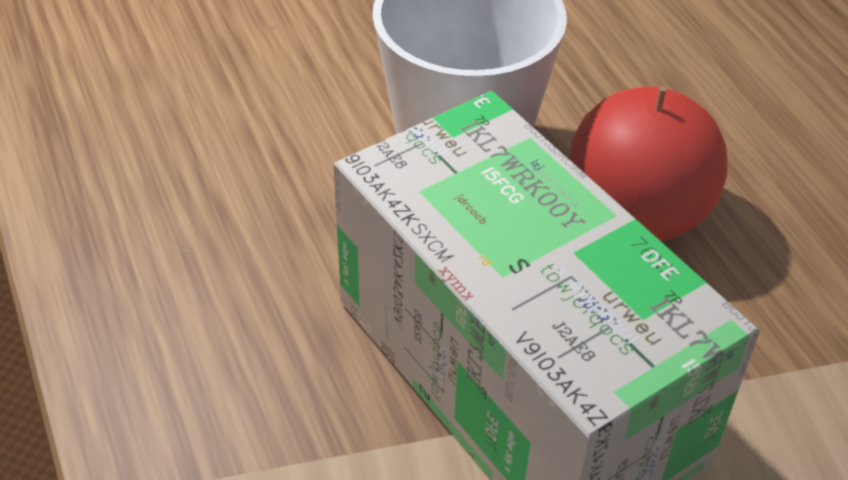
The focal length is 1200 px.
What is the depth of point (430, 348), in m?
0.399
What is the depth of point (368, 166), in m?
0.399
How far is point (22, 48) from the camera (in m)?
0.557
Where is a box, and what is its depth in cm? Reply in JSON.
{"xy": [533, 304], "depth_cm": 36.0}
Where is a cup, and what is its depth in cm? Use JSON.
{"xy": [466, 47], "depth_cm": 50.4}
